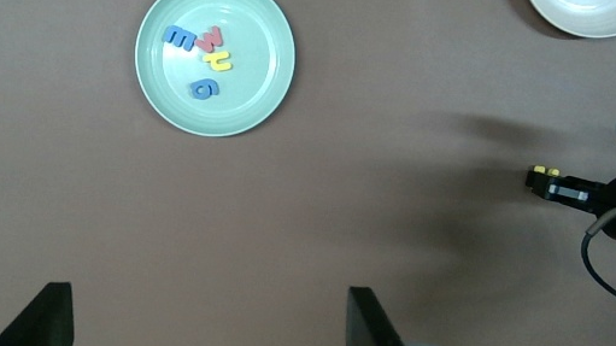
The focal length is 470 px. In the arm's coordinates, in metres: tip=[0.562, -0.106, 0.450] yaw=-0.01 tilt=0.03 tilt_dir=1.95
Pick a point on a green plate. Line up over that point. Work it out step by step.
Green plate: at (267, 98)
Going straight down, the gripper lands at: (237, 160)
Error right in the image: about 0.039 m
Error up in the image: about 0.080 m
Image right, in the arm's axes = (cos(yaw), sin(yaw)) = (cos(-0.01), sin(-0.01)) = (1.000, -0.010)
Image up, in the arm's axes = (-sin(yaw), cos(yaw)) = (0.010, 1.000)
Move = error right * image right + error up * image up = 0.039 * (1.000, -0.010) + 0.080 * (0.010, 1.000) = (0.040, 0.080) m
New position = tip + move = (0.562, -0.106) + (0.040, 0.080) = (0.602, -0.026) m
Distance to move = sqrt(0.040^2 + 0.080^2) = 0.089 m
Lined up before moving (within 0.02 m)? 0.089 >= 0.02, so no
